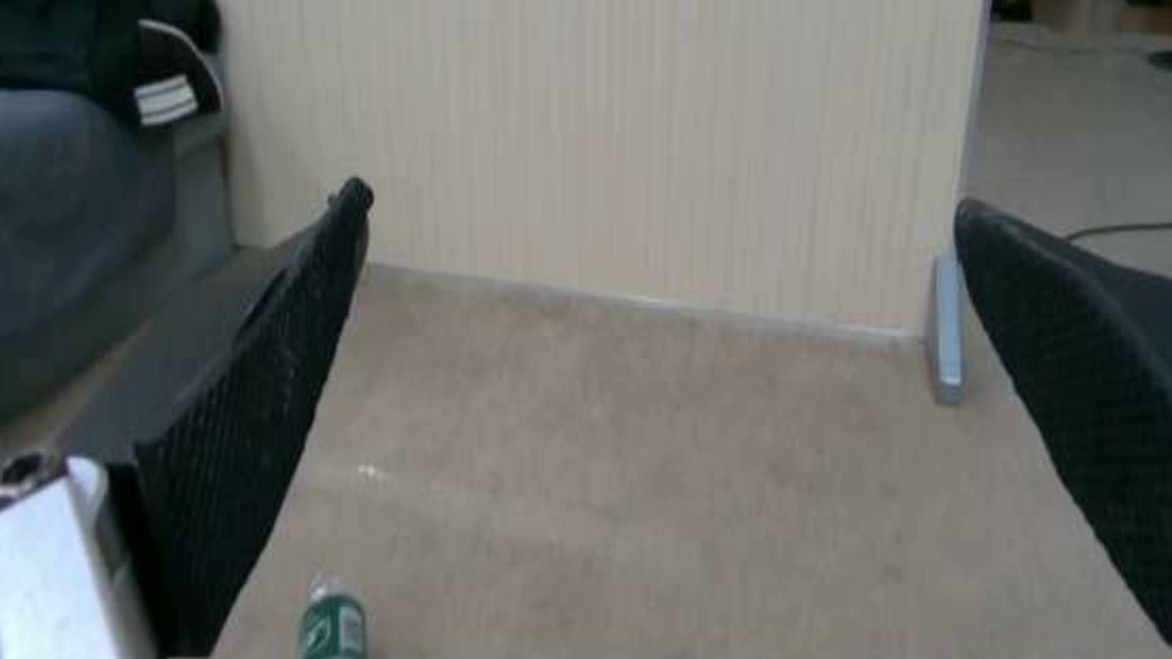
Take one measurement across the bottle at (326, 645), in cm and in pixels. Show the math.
True size ~ 5.6 cm
Edge pixels: (297, 645), (367, 645)
Apparent size = 367 - 297 = 70 px
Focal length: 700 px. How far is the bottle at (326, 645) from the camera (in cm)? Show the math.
Depth = focal length * true size / apparent size = 700 * 5.6 / 70 = 56.0 cm
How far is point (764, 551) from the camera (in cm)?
72.5
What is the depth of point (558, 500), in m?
0.784
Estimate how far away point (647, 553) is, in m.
0.724
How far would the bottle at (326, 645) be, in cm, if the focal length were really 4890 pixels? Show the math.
Depth = focal length * true size / apparent size = 4890 * 5.6 / 70 = 391.2 cm
